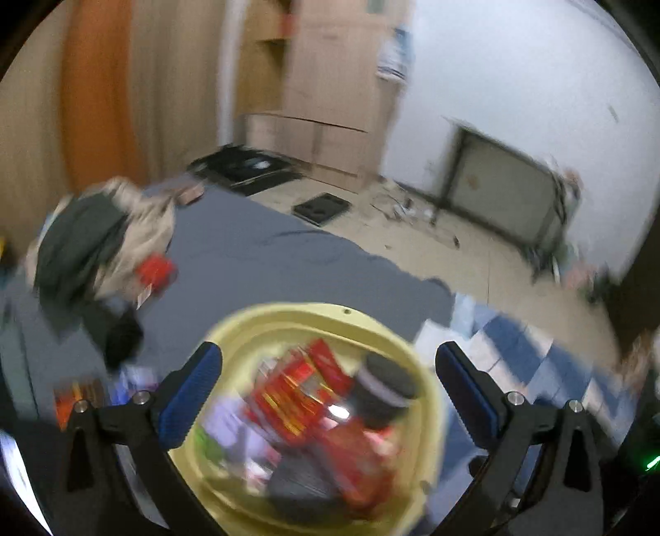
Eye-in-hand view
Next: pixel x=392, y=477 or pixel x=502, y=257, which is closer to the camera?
Pixel x=392, y=477
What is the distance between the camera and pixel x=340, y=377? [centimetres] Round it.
22 centimetres
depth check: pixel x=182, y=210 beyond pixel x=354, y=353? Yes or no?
Yes
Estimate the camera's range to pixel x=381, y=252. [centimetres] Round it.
130 centimetres
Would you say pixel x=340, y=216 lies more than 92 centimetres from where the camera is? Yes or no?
Yes
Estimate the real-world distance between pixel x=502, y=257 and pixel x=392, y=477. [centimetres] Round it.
180 centimetres
